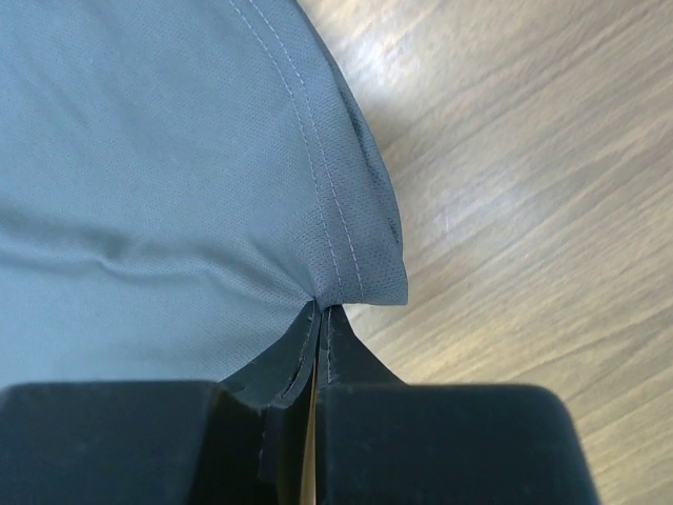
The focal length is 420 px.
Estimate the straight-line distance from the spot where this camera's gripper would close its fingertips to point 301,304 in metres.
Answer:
0.04

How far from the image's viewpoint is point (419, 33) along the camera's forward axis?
156mm

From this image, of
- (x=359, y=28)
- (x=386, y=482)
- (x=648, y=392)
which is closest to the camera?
(x=386, y=482)

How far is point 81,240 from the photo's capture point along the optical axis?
189mm

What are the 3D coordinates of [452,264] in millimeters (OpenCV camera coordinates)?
(50, 4, 184)

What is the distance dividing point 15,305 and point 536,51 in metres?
0.26

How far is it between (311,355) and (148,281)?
131mm

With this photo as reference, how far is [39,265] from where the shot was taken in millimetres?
195

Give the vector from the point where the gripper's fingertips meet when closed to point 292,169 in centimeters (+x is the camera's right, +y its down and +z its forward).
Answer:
(-1.4, -5.5, 2.3)

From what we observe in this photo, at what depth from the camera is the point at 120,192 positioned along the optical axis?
0.18 m

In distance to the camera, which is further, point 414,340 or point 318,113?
point 414,340

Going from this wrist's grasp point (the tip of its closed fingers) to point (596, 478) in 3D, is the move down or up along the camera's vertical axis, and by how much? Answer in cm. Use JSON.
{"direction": "down", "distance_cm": 9.7}

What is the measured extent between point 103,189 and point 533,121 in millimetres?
183

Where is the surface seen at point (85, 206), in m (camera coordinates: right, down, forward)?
(-0.113, -0.022, 0.185)

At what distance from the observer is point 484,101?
0.16m

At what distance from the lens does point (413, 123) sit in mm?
166

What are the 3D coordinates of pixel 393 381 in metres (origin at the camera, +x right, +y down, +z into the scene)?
(0.011, 0.024, 0.080)

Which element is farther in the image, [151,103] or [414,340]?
[414,340]

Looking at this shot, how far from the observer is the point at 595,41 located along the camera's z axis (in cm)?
15.3

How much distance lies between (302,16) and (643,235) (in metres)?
0.17

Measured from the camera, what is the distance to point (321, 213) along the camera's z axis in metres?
0.17

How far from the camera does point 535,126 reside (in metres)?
0.16

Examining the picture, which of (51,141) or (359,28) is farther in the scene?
(51,141)

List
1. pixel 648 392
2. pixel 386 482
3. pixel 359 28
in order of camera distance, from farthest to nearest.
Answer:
pixel 648 392
pixel 359 28
pixel 386 482

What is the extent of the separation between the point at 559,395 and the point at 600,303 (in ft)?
0.16

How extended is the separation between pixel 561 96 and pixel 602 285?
0.277ft

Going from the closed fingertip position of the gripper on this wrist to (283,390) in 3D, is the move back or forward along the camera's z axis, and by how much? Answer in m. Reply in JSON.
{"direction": "back", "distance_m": 0.078}
